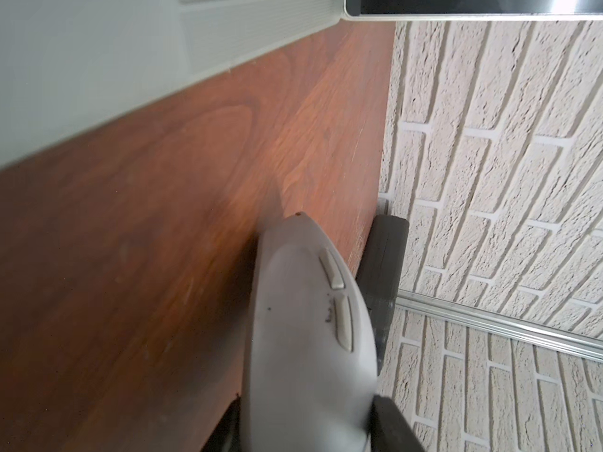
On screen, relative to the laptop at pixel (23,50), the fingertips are lower.
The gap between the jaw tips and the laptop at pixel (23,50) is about 4.0 inches.
